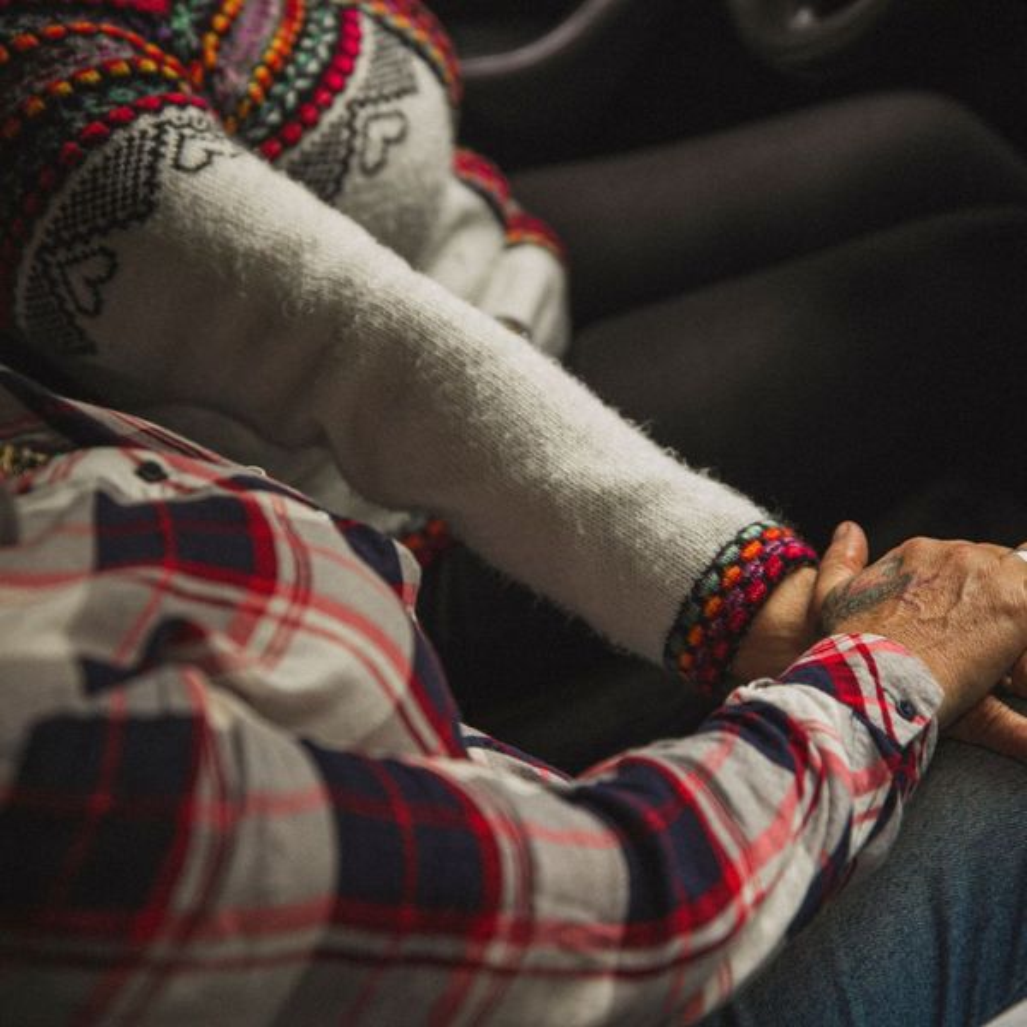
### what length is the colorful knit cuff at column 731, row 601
The estimated length of the colorful knit cuff at column 731, row 601 is 95 mm.

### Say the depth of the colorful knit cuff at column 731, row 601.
The distance from the camera to the colorful knit cuff at column 731, row 601 is 870 mm.

